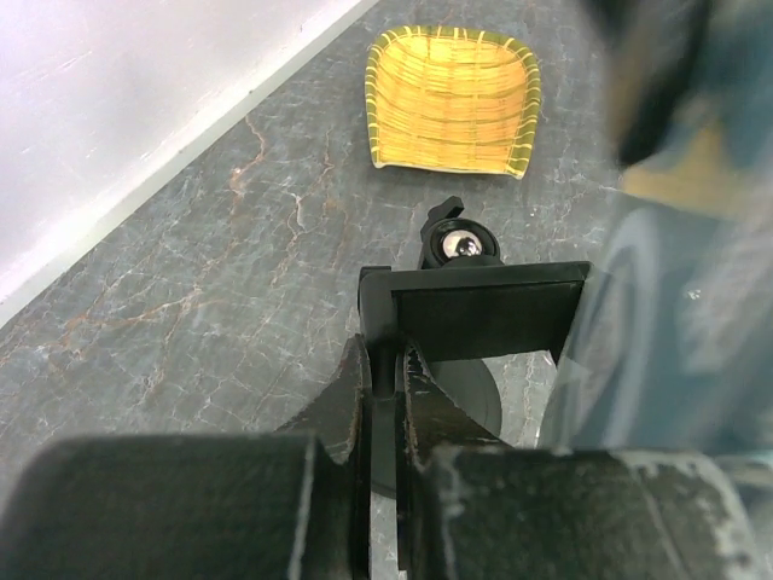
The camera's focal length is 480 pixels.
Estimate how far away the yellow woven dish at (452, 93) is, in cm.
43.8
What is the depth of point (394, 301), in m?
0.138
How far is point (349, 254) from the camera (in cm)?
37.7
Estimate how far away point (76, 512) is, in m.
0.031
